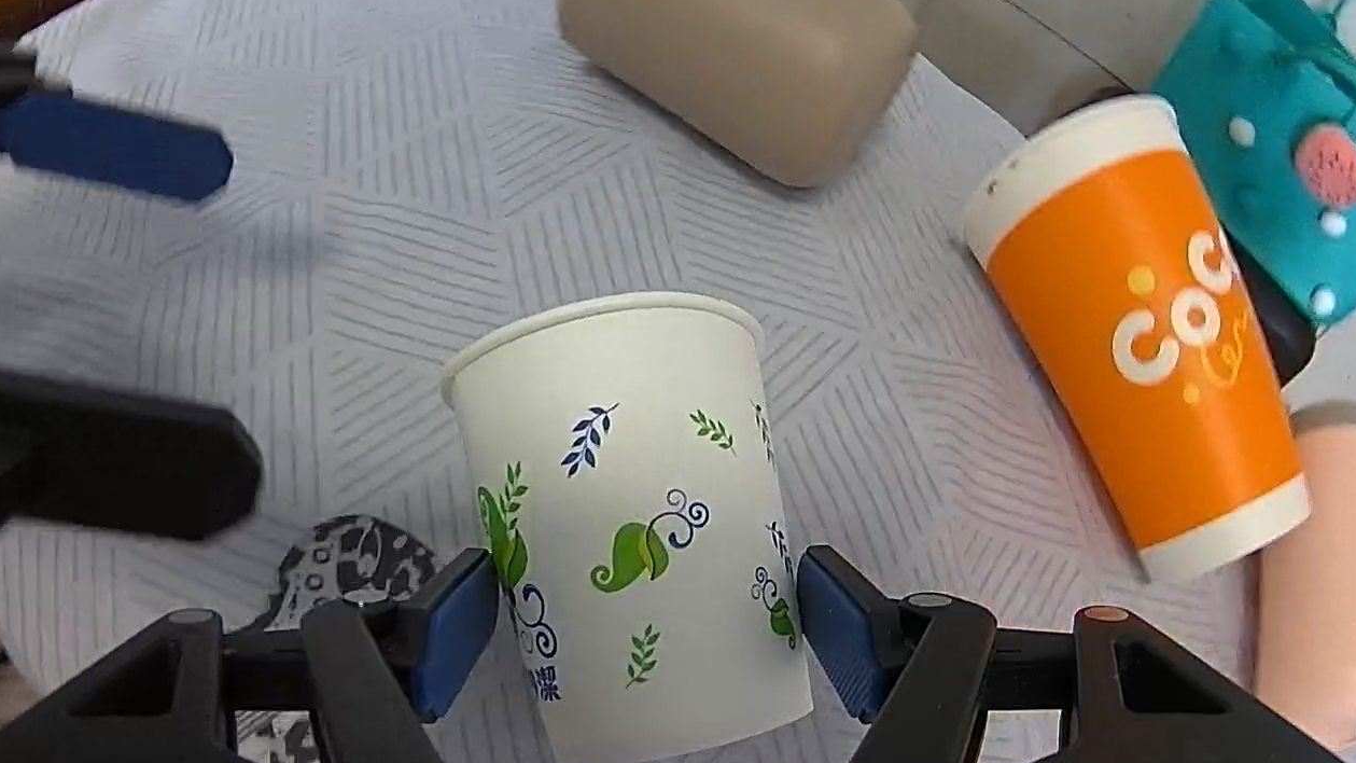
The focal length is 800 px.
the white paper cup at (613, 424) is the destination; in depth from the camera, the grey patterned cloth at (439, 176) goes closer
In this shot, the vertical image direction of the orange cup at (1098, 238) with respect to the white paper cup at (613, 424) is up.
Pushing the white paper cup at (613, 424) to the teal bag at (1266, 137) moves it, in depth from the camera, farther
For it to be horizontally centred in the picture, the teal bag at (1266, 137) would have to travel to the left.
Vertical direction in the photo, the grey patterned cloth at (439, 176) to the white paper cup at (613, 424): down.
To bring the orange cup at (1098, 238) to the horizontal middle of the image, push it to the left.
In this photo, the way the orange cup at (1098, 238) must go, left or right, to reach the grey patterned cloth at (439, 176) is left.
from the camera's view, the orange cup at (1098, 238) is, relative to the white paper cup at (613, 424), on the right.
